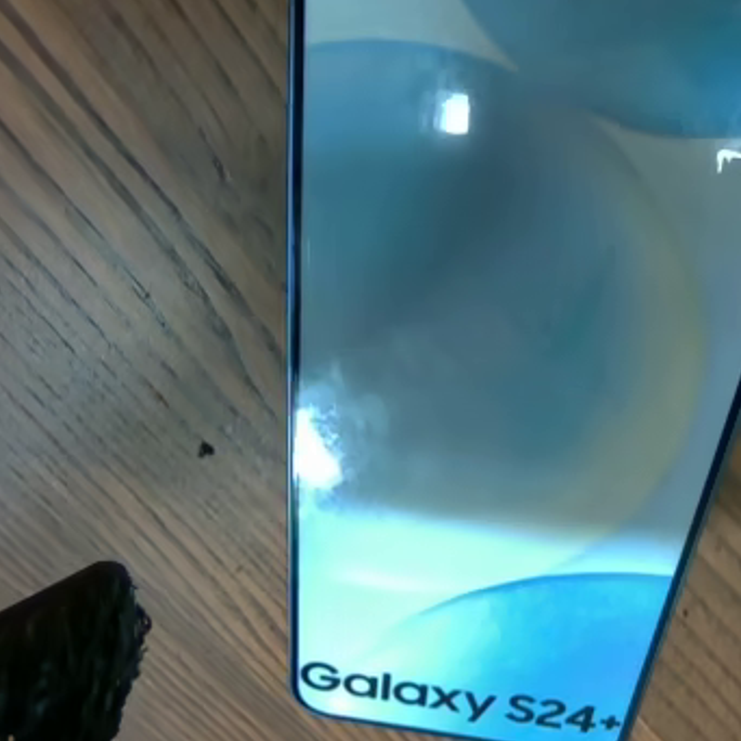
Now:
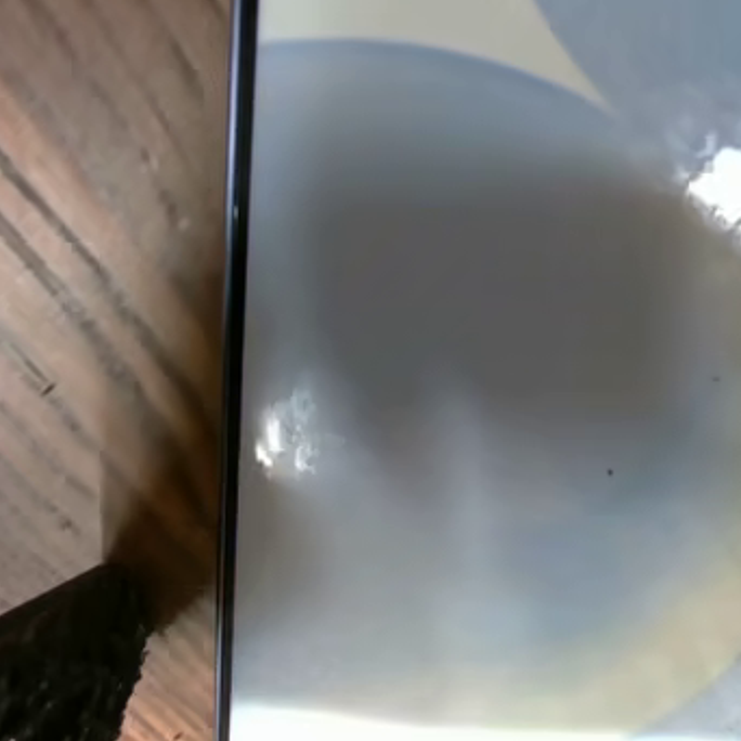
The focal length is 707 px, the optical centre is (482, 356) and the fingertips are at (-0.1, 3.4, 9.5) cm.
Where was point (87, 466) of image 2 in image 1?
[172, 352]
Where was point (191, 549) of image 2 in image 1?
[243, 411]
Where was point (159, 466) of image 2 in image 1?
[218, 352]
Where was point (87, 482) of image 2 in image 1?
[172, 364]
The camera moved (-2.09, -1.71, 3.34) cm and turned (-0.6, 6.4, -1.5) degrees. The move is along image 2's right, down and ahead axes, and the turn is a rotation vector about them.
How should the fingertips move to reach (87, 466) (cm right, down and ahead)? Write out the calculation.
Same point in image 1: (172, 352)
Lens distortion: small
With the camera's turn undone = (172, 352) rotated by (0.6, -6.4, 1.5) degrees = (73, 334)
Parallax in y = 334 - 466 = -132 px
Pixels from centre = 334 - 356 = -22 px
Depth = (focal length × move down - pixels from centre × move ahead) / parallax = (707 × (-1.71) - (-22) × 3.34) / (-132) = (-1208.97 - (-73.48)) / (-132) = -1135.49 / (-132) = 8.6 cm
Right of the camera = (x - centre x) × depth / focal length = (87 - 482) × 8.6 / 707 = -4.8 cm
Down from the camera = (y - centre y) × depth / focal length = (466 - 356) × 8.6 / 707 = 1.3 cm
Offset = (right, down, depth) - fingertips = (-4.8, 1.3, 8.6) - (-0.1, 3.4, 9.5) = (-4.7, -2.1, -0.9) cm
Between the fingers? no
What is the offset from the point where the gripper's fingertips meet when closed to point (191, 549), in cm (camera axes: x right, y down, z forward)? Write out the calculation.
Same point in image 1: (243, 411)
Lens distortion: small
With the camera's turn undone = (243, 411) rotated by (0.6, -6.4, 1.5) degrees = (150, 398)
Parallax in y = 398 - 549 = -151 px
Pixels from centre = 398 - 356 = 42 px
Depth = (focal length × move down - pixels from centre × move ahead) / parallax = (707 × (-1.71) - 42 × 3.34) / (-151) = (-1208.97 - 140.28) / (-151) = -1349.25 / (-151) = 8.9 cm
Right of the camera = (x - centre x) × depth / focal length = (191 - 482) × 8.9 / 707 = -3.7 cm
Down from the camera = (y - centre y) × depth / focal length = (549 - 356) × 8.9 / 707 = 2.4 cm
Offset = (right, down, depth) - fingertips = (-3.7, 2.4, 8.9) - (-0.1, 3.4, 9.5) = (-3.6, -1.0, -0.6) cm
Between the fingers? maybe
